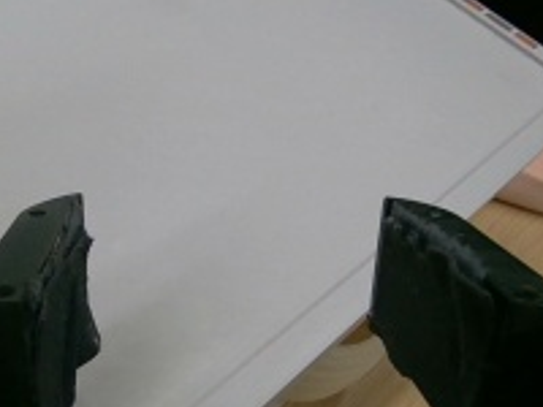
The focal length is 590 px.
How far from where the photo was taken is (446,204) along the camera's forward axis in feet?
0.610

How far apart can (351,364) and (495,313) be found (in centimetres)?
22.0

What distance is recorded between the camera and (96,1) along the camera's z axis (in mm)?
198

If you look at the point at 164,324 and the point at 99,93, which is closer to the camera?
the point at 164,324

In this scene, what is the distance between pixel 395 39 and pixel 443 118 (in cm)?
4.2

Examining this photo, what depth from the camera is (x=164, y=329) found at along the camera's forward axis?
0.133m

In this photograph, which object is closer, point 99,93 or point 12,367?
point 12,367

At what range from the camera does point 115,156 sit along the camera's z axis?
0.525ft

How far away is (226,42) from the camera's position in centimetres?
20.6

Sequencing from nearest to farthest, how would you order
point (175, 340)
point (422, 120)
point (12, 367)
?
1. point (12, 367)
2. point (175, 340)
3. point (422, 120)

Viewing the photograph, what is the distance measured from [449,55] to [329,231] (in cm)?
11.1

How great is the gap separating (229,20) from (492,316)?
6.47 inches

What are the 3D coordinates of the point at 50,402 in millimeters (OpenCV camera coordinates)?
(-29, 27, 74)

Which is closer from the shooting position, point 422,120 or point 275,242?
point 275,242

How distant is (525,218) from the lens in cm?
47.2

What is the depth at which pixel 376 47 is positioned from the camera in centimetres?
23.2

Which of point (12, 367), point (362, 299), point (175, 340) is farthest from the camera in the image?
point (362, 299)

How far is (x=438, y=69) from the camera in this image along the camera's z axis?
0.772 ft

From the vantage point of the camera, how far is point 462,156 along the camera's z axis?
20.6 cm

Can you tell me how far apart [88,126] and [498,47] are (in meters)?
0.174

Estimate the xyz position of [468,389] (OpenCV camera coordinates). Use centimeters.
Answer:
(2.5, 2.4, 8.0)

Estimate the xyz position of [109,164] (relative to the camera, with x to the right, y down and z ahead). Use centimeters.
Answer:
(-4.4, -1.1, 15.7)

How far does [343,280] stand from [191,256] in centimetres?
4.0
